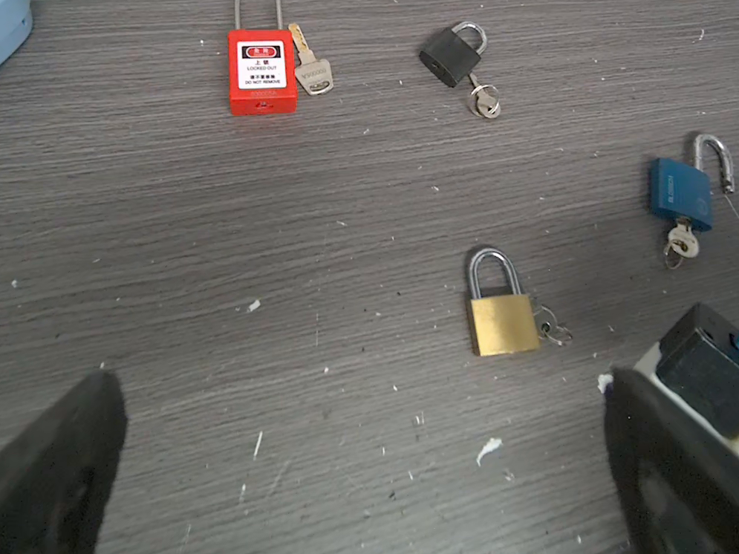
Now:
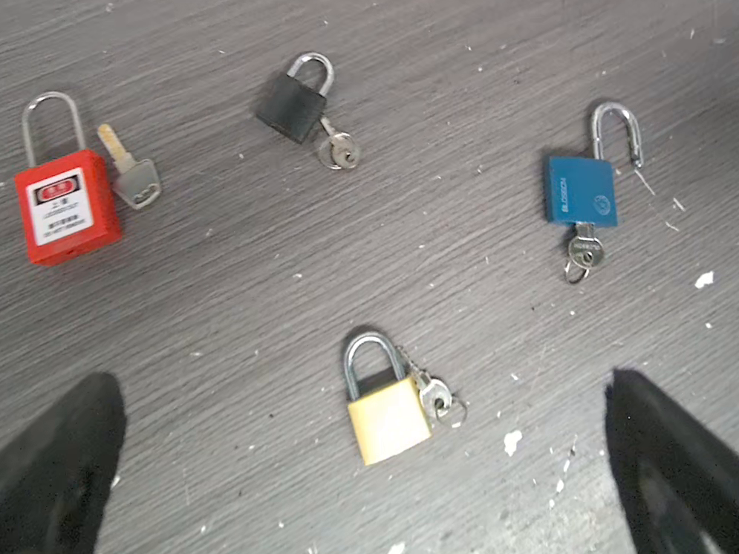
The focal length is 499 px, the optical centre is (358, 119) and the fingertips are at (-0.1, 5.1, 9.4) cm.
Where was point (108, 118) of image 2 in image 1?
[297, 20]
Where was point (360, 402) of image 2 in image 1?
[481, 301]
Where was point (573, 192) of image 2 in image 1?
[678, 189]
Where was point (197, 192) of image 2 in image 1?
[361, 98]
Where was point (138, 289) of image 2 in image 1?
[301, 157]
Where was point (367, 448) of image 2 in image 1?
[482, 341]
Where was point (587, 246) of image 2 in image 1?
[686, 237]
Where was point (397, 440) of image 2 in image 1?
[509, 343]
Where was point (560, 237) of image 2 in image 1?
[659, 227]
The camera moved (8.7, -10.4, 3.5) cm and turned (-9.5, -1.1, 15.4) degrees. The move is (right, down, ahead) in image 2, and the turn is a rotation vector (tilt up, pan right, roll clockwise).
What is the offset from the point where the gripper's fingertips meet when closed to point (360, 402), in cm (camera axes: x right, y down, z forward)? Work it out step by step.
Match in image 1: (481, 301)
Lens distortion: small
Corrected for the turn = (481, 301) rotated by (9.5, 1.1, -15.4) degrees = (518, 175)
Disparity in y = 175 − 402 = -227 px
Pixels from centre = 175 − 119 = 56 px
Depth = (focal length × move down − pixels from centre × move ahead) / disparity = (499 × (-10.4) − 56 × 3.5) / (-227) = (-5189.6 − 196) / (-227) = -5385.6 / (-227) = 23.7 cm
Right of the camera ≈ 0.1 cm
Down from the camera ≈ 12.6 cm
From the fingertips = (right, down, depth) − fingertips = (0.1, 12.6, 23.7) − (-0.1, 5.1, 9.4) = (0.2, 7.5, 14.3) cm
Between the fingers? no
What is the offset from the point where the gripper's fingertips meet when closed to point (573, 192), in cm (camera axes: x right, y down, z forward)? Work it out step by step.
Match in image 1: (678, 189)
Lens distortion: small
Corrected for the turn = (678, 189) rotated by (9.5, 1.1, -15.4) degrees = (689, 17)
Disparity in y = 17 − 192 = -175 px
Pixels from centre = 17 − 119 = -102 px
Depth = (focal length × move down − pixels from centre × move ahead) / disparity = (499 × (-10.4) − (-102) × 3.5) / (-175) = (-5189.6 − (-357)) / (-175) = -4832.6 / (-175) = 27.6 cm
Right of the camera ≈ 11.9 cm
Down from the camera ≈ 3.8 cm
From the fingertips = (right, down, depth) − fingertips = (11.9, 3.8, 27.6) − (-0.1, 5.1, 9.4) = (12.0, -1.3, 18.2) cm
Between the fingers? no
